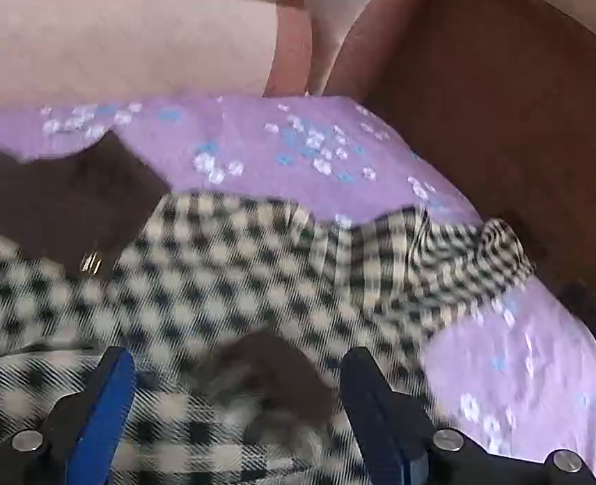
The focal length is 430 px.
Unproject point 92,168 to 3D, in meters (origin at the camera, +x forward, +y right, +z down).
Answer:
(0.347, -0.182, -0.067)

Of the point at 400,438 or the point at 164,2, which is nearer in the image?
the point at 400,438

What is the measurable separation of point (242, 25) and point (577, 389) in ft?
2.119

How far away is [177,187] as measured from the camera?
1.335 feet

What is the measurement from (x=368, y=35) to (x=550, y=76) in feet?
1.067

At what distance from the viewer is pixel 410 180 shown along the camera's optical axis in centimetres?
59.8

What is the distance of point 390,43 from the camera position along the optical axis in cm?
72.7

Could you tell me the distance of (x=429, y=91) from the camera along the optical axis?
0.705 meters

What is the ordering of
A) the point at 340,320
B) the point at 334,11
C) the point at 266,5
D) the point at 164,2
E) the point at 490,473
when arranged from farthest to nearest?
the point at 334,11 → the point at 266,5 → the point at 164,2 → the point at 340,320 → the point at 490,473

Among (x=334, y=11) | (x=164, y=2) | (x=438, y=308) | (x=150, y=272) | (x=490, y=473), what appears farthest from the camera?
(x=334, y=11)

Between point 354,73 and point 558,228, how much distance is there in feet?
1.463

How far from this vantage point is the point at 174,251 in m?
0.342

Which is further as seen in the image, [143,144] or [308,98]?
[308,98]

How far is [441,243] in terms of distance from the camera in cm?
49.9

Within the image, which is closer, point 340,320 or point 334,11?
point 340,320

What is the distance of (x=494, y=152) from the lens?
2.046 feet

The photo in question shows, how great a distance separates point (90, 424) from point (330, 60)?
2.395 ft

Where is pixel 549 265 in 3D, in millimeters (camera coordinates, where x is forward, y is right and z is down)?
(558, 376, 33)

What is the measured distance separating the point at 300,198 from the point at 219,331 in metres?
0.201

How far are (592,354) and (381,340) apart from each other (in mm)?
344

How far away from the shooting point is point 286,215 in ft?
1.302

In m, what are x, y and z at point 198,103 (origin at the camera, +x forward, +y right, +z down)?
(0.553, -0.132, -0.191)

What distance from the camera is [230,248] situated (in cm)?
36.5
